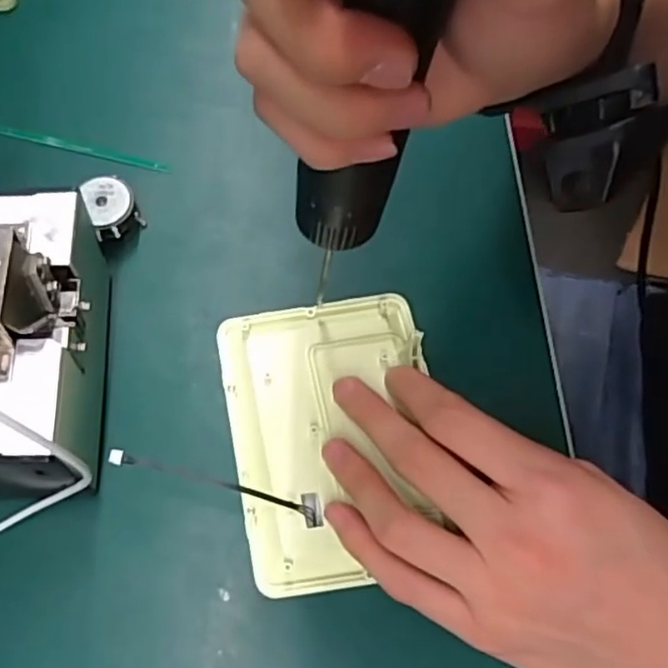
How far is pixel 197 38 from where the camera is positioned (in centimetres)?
43.0

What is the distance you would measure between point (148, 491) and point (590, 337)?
35.2cm

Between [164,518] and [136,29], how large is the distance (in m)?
0.327

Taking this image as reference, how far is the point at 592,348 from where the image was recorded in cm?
51.9

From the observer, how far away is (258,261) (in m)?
0.366

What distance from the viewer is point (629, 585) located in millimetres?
263

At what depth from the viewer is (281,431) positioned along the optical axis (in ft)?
1.015

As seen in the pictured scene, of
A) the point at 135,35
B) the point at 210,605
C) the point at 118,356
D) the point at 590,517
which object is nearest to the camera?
the point at 590,517

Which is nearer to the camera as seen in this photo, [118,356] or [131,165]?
[118,356]

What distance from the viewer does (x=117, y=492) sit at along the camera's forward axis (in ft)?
0.993

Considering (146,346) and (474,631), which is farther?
(146,346)

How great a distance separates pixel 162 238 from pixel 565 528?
24.4cm

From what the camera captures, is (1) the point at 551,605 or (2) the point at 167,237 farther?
(2) the point at 167,237

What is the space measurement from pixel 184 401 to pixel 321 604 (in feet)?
0.384

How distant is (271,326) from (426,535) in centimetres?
12.7

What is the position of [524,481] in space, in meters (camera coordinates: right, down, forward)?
(0.067, 0.055, 0.265)

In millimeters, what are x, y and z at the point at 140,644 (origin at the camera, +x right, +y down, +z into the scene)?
(-89, 140, 285)

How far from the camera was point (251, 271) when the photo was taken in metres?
0.364

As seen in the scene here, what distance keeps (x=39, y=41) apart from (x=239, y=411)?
0.303 meters

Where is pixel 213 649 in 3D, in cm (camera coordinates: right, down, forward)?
(-5.6, 13.9, 28.6)

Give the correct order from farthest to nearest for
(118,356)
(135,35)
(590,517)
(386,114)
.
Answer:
(135,35) > (118,356) > (590,517) > (386,114)

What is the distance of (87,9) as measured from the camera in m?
0.430

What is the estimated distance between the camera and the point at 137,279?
356mm
